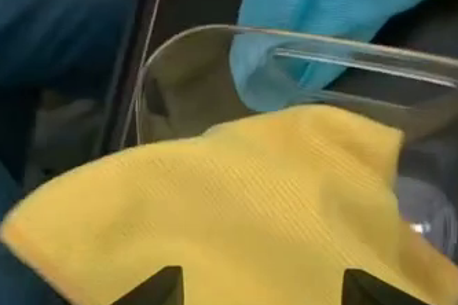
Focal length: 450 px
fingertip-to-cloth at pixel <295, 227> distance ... 5.9cm
